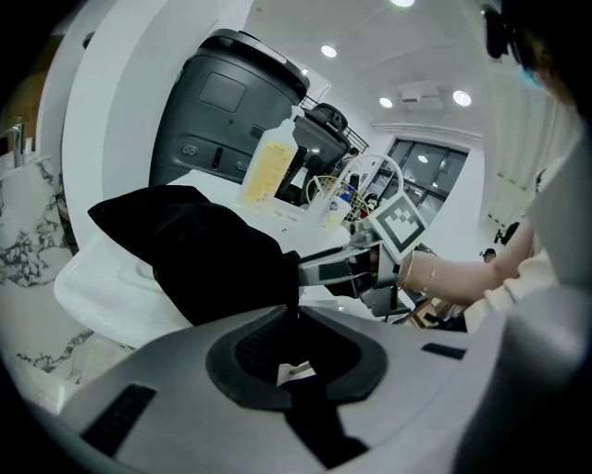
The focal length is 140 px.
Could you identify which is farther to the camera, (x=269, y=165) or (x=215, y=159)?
(x=215, y=159)

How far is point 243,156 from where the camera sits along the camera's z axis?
1.779 feet

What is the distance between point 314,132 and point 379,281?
110.6cm

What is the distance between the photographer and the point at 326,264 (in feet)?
0.532

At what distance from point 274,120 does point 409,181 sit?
19.439 feet

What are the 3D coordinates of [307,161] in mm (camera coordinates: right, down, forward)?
(95, -612, 1051)

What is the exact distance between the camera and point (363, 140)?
5818 millimetres

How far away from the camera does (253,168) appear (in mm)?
338

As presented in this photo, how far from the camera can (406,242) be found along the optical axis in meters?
0.137

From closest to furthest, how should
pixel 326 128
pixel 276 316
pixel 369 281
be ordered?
pixel 276 316 → pixel 369 281 → pixel 326 128

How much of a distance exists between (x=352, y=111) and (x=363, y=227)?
772.4 centimetres

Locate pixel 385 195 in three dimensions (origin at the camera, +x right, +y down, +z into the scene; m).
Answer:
(3.508, -1.605, 4.811)

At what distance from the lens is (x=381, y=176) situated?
5156 mm

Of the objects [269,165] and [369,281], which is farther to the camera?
[269,165]

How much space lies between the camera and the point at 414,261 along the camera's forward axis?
0.150 meters

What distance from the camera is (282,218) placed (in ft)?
1.568

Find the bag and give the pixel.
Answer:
(203, 249)

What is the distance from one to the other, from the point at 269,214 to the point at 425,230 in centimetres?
40.5
